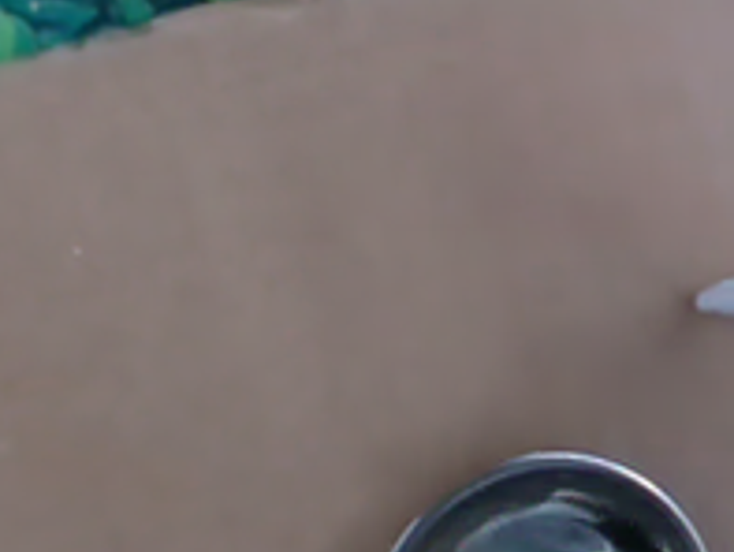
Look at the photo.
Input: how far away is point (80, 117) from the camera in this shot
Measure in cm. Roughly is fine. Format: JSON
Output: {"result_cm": 27}
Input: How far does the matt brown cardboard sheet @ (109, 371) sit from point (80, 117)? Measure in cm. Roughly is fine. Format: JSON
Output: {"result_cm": 4}
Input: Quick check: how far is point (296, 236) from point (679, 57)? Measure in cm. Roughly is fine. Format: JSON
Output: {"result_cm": 7}
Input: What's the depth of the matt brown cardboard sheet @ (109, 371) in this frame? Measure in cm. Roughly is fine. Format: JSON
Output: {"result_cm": 27}
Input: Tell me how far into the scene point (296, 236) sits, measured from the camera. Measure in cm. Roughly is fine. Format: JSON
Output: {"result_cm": 28}
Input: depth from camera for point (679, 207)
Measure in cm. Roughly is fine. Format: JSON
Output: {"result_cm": 29}
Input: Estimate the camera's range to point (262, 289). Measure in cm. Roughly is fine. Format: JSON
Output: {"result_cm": 27}
